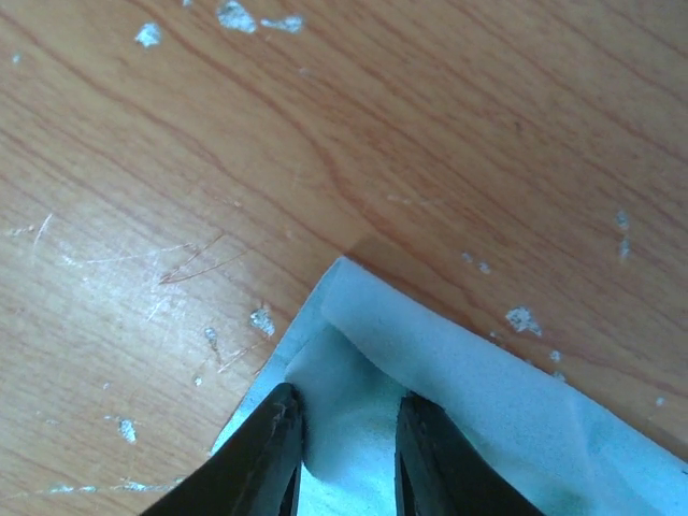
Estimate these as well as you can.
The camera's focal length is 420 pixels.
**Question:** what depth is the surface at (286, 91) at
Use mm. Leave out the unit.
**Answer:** 78

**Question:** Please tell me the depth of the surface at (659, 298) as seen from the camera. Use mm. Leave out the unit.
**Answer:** 87

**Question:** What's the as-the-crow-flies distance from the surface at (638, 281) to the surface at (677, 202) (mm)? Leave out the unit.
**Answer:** 17

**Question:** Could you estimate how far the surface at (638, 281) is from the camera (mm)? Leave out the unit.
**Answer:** 86

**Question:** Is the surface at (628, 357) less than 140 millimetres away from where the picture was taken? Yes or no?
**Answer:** Yes

